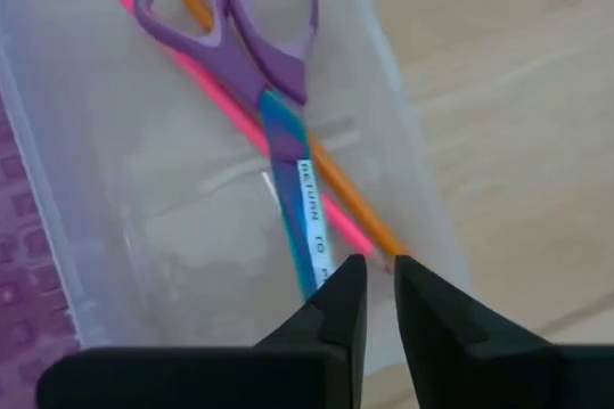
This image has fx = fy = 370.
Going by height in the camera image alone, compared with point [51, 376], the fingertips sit higher.
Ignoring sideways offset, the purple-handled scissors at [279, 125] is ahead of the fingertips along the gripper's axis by 4.5 cm.
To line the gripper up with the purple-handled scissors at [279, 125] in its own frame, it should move 3.6 cm to the left and 3.7 cm up.
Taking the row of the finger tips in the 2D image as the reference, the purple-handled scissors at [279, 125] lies above it.
